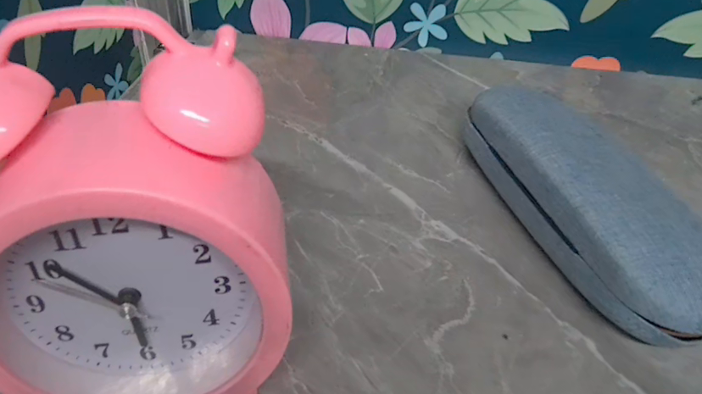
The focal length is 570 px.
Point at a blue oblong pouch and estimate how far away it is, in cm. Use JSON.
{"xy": [616, 230], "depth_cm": 23.0}
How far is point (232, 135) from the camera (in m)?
0.158
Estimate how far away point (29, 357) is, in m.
0.193
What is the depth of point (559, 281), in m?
0.253
